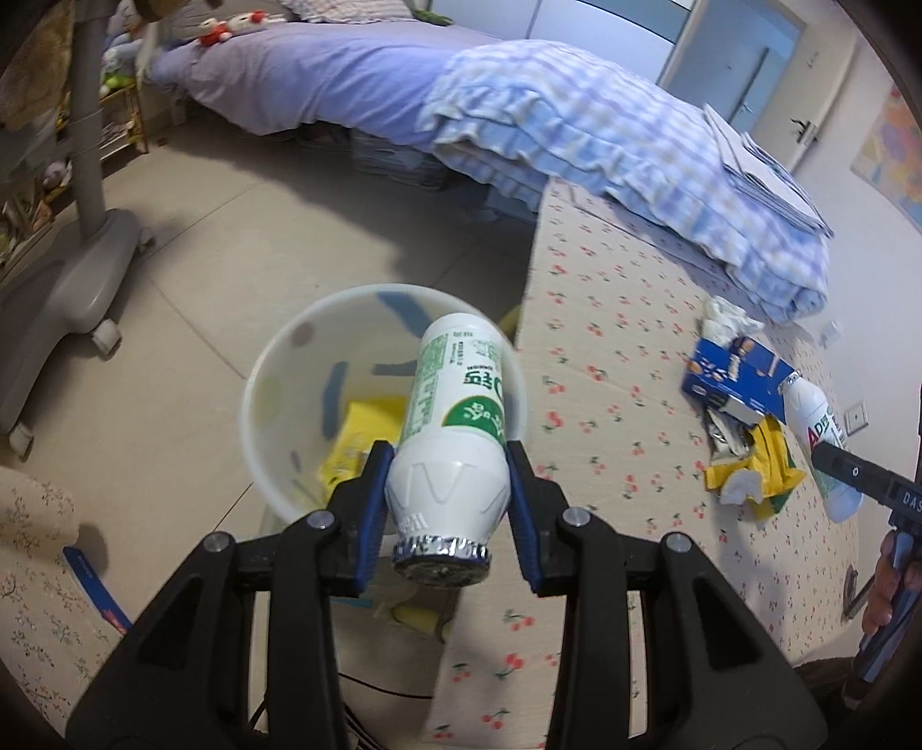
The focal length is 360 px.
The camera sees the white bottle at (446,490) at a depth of 84 mm.
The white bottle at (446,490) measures 32 mm across.
